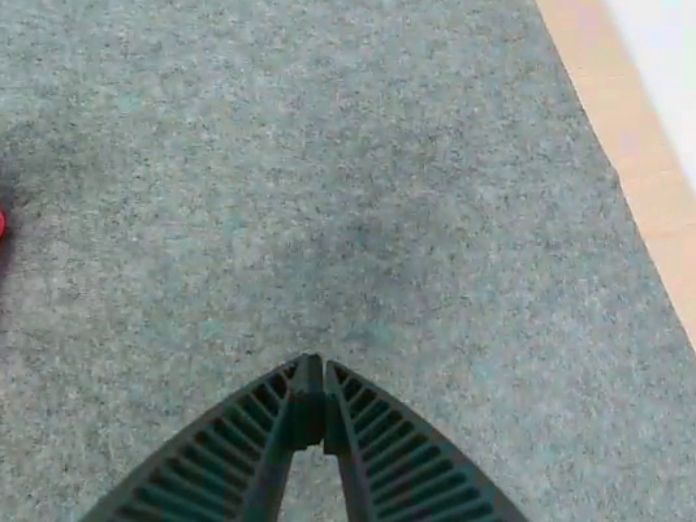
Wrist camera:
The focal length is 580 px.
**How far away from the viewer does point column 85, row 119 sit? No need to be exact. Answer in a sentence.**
The range from the camera to point column 85, row 119 is 37 centimeters.

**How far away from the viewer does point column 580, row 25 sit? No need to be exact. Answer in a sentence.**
The range from the camera to point column 580, row 25 is 50 centimeters.

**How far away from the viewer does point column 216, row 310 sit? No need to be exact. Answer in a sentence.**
The range from the camera to point column 216, row 310 is 34 centimeters.

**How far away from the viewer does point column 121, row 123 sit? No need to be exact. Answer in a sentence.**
The range from the camera to point column 121, row 123 is 37 centimeters.

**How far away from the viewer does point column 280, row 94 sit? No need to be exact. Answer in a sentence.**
The range from the camera to point column 280, row 94 is 41 centimeters.

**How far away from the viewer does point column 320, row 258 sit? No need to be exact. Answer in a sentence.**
The range from the camera to point column 320, row 258 is 37 centimeters.

